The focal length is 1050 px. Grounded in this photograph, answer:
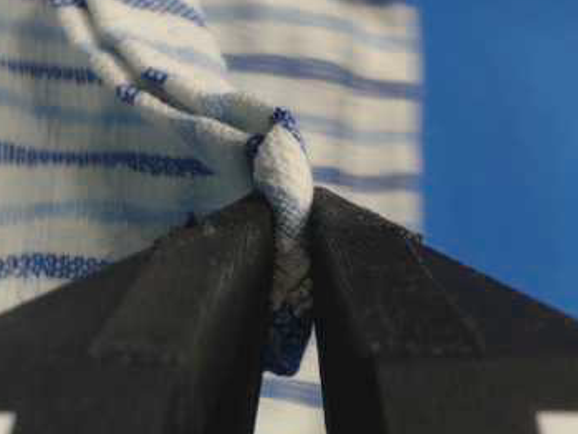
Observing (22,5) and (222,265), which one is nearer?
(222,265)

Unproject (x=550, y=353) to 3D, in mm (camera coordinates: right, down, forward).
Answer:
(23, 12, 92)

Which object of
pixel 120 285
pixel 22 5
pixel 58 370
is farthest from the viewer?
pixel 22 5

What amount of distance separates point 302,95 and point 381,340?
169 millimetres

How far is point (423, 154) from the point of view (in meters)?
0.267

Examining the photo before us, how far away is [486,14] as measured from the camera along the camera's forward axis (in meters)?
0.293

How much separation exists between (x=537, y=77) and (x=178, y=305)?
0.208 metres

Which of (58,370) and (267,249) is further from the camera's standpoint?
(267,249)

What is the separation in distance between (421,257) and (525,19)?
0.621 feet

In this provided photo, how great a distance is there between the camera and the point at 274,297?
14.1 centimetres

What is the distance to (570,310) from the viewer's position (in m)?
0.262

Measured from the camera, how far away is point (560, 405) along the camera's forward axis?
3.18 inches

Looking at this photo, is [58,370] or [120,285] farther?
[120,285]

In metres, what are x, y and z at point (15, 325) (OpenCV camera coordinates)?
(-0.026, 0.010, 0.100)

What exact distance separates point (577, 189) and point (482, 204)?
0.029 m

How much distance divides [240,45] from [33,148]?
0.063m

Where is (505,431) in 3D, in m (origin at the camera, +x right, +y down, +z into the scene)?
(0.016, 0.016, 0.078)

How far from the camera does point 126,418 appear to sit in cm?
8.0

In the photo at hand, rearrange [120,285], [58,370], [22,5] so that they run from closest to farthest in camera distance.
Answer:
1. [58,370]
2. [120,285]
3. [22,5]

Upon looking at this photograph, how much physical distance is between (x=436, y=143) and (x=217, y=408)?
0.171m

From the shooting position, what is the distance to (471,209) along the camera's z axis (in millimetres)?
265

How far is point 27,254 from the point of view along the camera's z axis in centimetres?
21.9

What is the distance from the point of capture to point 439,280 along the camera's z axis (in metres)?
0.114
